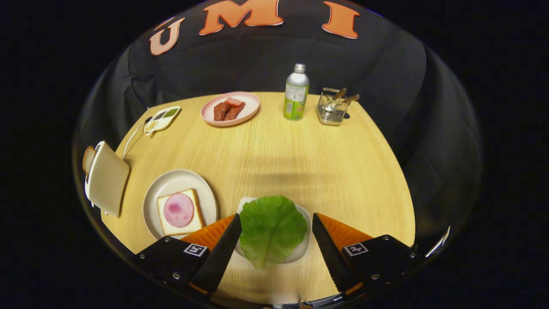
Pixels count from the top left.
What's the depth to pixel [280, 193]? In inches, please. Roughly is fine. 10 inches.
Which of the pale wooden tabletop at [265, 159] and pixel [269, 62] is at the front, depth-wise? The pale wooden tabletop at [265, 159].
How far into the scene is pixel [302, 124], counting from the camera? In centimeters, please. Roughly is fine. 39 centimeters.
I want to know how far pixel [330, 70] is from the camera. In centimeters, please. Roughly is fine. 44 centimeters.
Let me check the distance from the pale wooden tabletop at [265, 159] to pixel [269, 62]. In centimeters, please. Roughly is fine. 47 centimeters.
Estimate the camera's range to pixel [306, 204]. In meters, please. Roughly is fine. 0.25 meters.
